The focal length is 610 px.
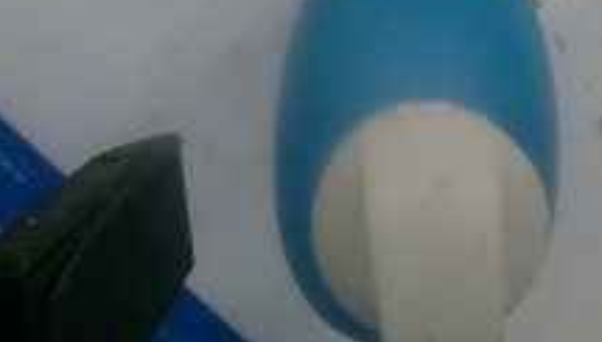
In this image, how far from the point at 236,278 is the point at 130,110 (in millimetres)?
89

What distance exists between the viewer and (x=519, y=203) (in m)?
0.077

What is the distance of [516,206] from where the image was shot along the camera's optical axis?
0.077 m

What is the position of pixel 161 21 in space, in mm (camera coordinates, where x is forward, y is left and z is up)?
(270, 60, 65)

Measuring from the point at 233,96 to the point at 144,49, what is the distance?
4.4 cm

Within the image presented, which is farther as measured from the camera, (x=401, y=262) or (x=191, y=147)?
(x=191, y=147)

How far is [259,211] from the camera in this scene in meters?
0.282

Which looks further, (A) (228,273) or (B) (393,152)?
(A) (228,273)

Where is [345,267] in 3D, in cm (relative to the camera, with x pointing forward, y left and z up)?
(8.2, -0.6, -1.3)

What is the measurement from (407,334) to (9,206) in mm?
207

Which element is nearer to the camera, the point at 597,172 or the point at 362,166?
the point at 362,166

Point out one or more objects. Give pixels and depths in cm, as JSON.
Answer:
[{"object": "bottle", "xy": [418, 133], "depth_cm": 8.0}]

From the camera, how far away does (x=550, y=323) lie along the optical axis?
0.913 ft

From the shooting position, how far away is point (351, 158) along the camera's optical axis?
83 millimetres

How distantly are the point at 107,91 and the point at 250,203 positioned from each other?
7.9 cm

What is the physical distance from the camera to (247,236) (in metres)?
0.286

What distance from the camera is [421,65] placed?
3.56 inches

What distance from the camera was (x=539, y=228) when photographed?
8.0 centimetres
